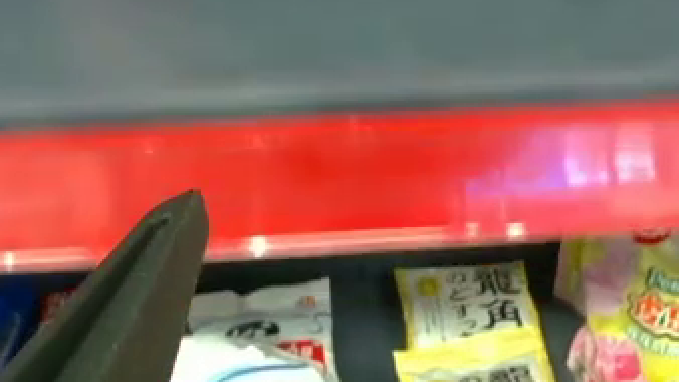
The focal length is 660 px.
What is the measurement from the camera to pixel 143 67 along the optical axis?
0.217 meters

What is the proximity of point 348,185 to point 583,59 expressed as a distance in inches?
3.29

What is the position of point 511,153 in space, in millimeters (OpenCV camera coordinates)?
(51, -11, 191)

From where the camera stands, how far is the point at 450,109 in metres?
0.194

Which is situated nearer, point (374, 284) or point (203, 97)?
point (203, 97)

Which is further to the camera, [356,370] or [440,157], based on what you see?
[356,370]

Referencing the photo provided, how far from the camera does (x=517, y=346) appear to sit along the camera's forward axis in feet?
1.881

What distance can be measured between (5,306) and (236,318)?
0.217 m

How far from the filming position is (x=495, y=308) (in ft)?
1.987

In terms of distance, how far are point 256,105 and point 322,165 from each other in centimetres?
2.5

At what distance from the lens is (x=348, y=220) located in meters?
0.198

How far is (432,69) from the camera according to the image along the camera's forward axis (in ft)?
0.668

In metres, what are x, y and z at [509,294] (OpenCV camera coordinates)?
(0.164, 0.100, 0.615)

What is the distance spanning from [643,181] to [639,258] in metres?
0.318

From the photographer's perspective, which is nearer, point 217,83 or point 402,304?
point 217,83

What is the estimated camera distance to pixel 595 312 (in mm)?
514

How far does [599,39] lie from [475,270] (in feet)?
1.468

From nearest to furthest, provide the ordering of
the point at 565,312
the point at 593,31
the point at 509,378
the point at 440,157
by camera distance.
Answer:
the point at 440,157, the point at 593,31, the point at 509,378, the point at 565,312

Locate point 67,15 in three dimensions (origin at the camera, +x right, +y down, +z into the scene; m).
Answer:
(-0.095, -0.061, 0.252)

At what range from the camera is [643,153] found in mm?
189

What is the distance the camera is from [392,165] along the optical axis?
7.60 inches

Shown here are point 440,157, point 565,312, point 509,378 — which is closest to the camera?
point 440,157
